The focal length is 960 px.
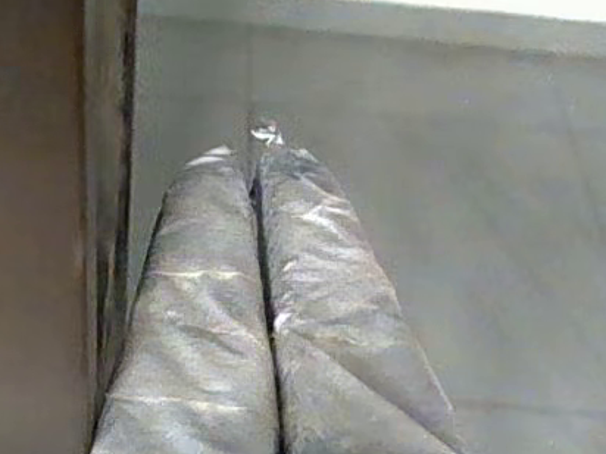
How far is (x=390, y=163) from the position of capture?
5.334ft

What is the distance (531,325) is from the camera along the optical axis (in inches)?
58.13

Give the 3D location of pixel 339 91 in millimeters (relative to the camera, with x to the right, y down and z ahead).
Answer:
(54, -239, 1707)

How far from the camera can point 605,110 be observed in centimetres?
179.1

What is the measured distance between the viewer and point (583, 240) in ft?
5.241

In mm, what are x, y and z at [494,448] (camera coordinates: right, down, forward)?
(249, 297, 1334)

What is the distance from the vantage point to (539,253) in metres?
1.565

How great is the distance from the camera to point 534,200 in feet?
5.364

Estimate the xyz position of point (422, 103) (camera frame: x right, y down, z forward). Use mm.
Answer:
(200, -219, 1729)

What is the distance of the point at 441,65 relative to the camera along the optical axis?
1797 millimetres

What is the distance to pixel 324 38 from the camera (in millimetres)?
1787

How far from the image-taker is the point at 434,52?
181.7 cm
